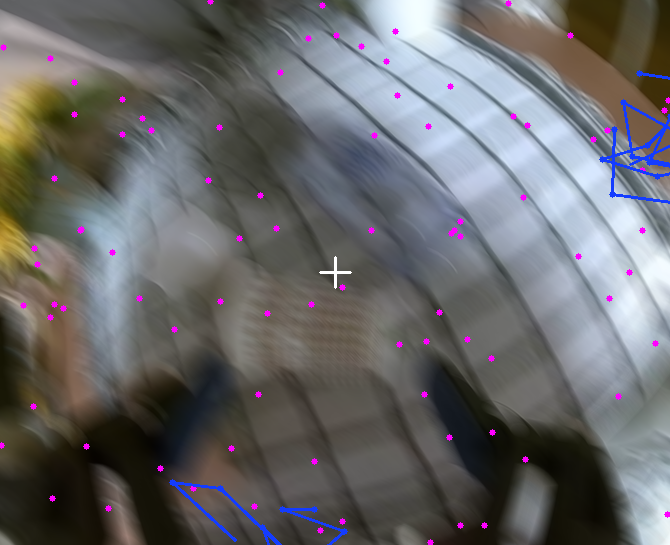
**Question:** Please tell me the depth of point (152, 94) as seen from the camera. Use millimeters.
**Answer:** Roughly 352mm.

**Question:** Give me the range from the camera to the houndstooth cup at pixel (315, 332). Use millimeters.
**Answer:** Maybe 153mm.

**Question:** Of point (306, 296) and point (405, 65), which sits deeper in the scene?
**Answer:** Looks like point (405, 65).

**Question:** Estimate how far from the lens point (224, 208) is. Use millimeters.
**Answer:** Approximately 277mm.

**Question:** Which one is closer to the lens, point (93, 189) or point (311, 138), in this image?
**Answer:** That's point (311, 138).

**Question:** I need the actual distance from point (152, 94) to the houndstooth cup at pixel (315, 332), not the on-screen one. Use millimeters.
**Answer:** It's about 483mm.

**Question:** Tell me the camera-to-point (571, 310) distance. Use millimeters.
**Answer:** Roughly 159mm from the viewpoint.

